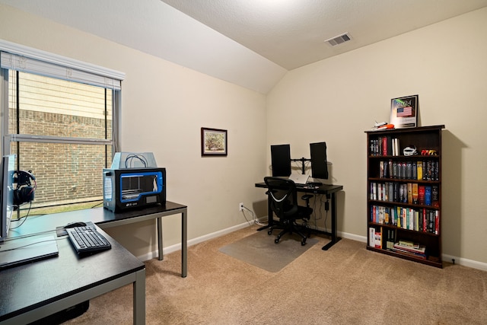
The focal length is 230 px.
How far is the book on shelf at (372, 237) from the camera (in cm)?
299.0
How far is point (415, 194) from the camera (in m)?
2.689
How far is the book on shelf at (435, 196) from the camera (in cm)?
255.9
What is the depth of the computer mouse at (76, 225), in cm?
163.6
